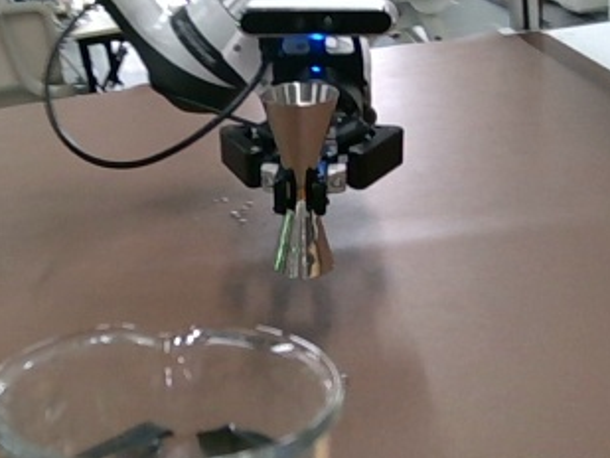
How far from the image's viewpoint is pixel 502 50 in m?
1.20

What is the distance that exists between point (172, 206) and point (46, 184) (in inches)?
8.69

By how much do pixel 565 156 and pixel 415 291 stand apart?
286 millimetres

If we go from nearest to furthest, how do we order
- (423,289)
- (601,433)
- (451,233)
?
(601,433)
(423,289)
(451,233)

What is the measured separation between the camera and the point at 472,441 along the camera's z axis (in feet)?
1.34

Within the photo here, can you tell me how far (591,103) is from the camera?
89.2 centimetres

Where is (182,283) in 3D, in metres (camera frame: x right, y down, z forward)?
(-0.099, 0.043, 0.616)

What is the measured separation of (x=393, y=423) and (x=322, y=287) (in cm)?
16.6

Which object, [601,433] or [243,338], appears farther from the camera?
[601,433]

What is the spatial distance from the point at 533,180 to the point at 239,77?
286mm

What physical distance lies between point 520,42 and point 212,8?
2.515 ft

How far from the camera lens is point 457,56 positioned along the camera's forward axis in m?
1.21

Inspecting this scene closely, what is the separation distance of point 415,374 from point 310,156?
144 millimetres

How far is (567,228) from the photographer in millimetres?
616

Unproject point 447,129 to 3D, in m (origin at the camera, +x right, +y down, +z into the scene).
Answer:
(0.161, -0.115, 0.881)

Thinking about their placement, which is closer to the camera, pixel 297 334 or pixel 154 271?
pixel 297 334

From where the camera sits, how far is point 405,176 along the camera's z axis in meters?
0.76

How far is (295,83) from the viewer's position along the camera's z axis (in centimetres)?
45.8

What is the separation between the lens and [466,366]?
46.8cm

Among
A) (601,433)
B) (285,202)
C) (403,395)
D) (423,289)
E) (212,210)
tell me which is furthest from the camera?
(212,210)

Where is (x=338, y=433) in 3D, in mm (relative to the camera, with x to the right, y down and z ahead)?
(17, 110, 428)

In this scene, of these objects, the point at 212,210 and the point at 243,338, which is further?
the point at 212,210

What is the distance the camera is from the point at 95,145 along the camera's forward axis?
40.62 inches
